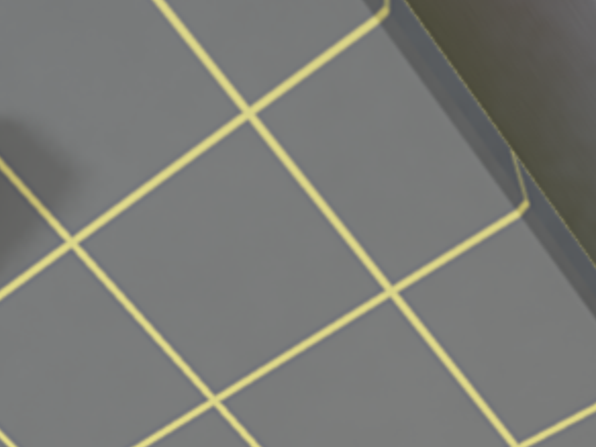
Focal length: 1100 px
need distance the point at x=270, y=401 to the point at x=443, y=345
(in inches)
1.4
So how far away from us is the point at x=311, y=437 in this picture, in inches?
8.3
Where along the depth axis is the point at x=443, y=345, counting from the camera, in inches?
7.9
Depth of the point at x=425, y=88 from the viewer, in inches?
7.1
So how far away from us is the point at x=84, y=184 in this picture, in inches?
7.5
